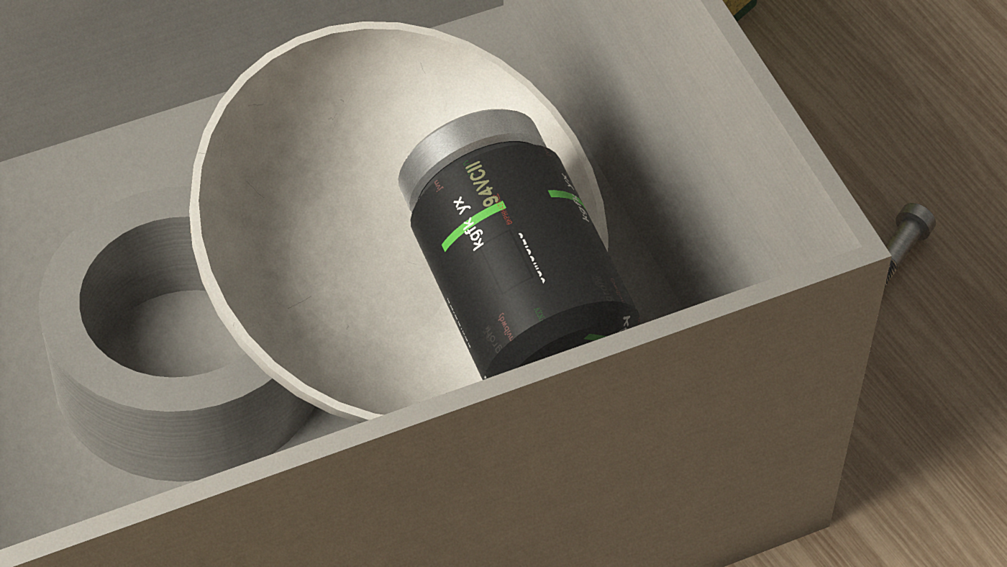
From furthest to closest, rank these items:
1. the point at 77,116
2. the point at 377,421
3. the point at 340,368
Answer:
the point at 77,116 > the point at 340,368 > the point at 377,421

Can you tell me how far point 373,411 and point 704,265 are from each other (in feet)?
0.488

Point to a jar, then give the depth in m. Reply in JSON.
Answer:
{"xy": [511, 242], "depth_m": 0.890}

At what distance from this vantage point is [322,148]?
3.220 ft

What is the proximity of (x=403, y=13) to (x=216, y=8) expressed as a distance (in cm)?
9.1

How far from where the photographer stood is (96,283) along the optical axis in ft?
3.251

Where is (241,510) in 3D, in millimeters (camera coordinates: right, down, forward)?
(-81, 70, 791)

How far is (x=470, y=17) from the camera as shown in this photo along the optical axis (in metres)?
1.124

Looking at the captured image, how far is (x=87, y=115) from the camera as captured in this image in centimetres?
107.1

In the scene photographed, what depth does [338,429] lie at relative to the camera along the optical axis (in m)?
0.993

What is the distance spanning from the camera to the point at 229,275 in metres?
0.940

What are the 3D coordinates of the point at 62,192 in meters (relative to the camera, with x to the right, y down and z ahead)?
(-0.183, -0.038, 1.061)

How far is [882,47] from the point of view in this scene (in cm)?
112.2

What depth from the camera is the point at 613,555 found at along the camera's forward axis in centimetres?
91.8

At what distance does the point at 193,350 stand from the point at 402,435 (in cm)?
23.7

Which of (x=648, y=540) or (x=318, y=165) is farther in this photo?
(x=318, y=165)

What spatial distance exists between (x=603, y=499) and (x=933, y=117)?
0.300 metres

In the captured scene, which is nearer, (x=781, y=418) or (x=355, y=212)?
(x=781, y=418)
